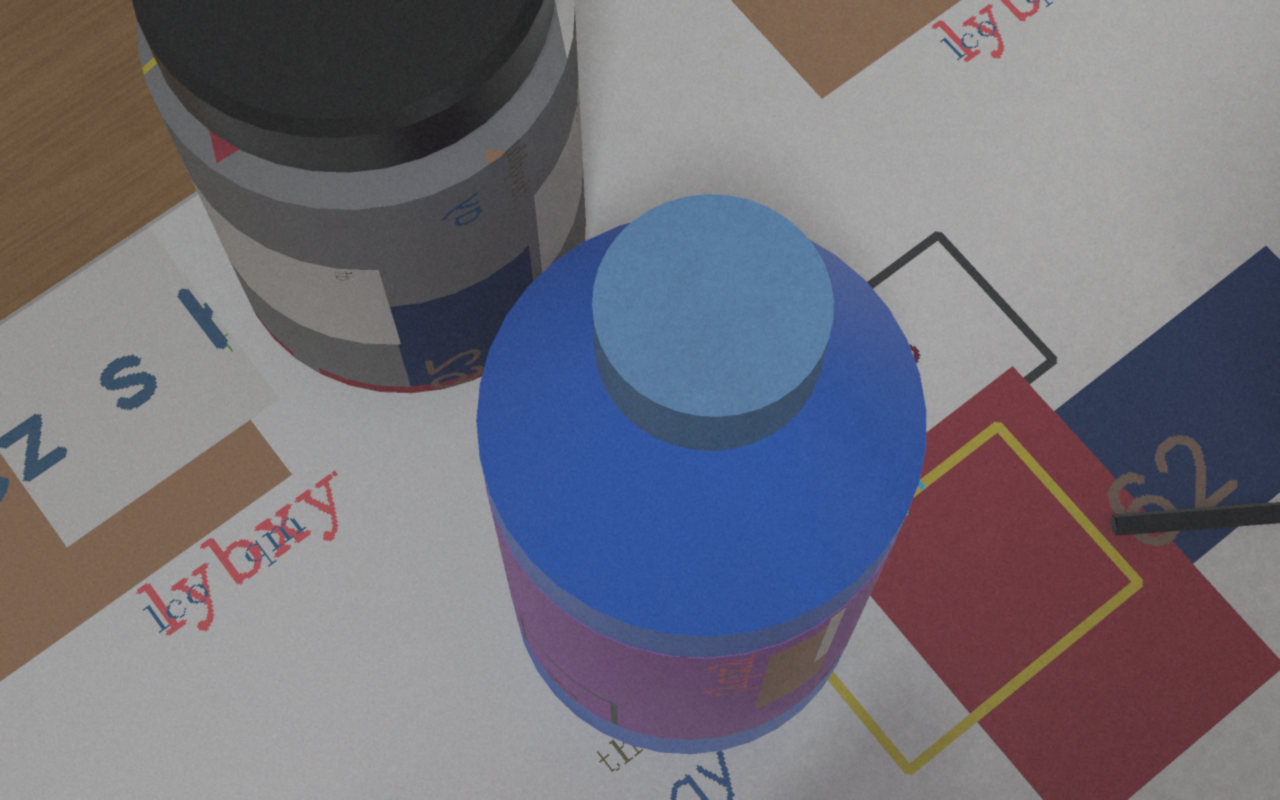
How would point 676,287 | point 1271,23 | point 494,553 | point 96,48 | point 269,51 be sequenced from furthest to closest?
1. point 96,48
2. point 1271,23
3. point 494,553
4. point 269,51
5. point 676,287

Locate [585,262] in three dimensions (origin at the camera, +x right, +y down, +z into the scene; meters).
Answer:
(-0.008, -0.020, 0.277)

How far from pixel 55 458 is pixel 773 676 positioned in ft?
0.511

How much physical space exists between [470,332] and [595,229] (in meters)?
0.050

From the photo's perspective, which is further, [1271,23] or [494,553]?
[1271,23]

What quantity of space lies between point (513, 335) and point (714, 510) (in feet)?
0.142

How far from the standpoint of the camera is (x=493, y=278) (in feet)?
1.104

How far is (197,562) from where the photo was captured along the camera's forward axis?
14.43 inches

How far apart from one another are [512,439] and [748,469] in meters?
0.037

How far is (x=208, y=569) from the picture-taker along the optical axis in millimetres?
366

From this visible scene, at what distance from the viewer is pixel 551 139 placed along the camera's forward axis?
0.315 m

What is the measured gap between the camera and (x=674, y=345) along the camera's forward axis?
0.237 meters

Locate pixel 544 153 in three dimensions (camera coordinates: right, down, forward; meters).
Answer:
(-0.016, -0.040, 0.315)

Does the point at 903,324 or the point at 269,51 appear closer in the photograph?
the point at 269,51

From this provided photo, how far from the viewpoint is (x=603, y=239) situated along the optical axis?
0.283m

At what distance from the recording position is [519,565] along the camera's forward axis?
0.930ft

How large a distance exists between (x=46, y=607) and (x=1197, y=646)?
0.217m

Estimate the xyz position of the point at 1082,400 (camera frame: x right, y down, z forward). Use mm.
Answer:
(87, 0, 379)

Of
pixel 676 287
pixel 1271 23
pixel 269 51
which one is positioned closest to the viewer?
pixel 676 287

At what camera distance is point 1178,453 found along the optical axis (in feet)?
1.230

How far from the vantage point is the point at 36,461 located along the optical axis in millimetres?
373

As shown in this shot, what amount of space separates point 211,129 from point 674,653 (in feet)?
0.346
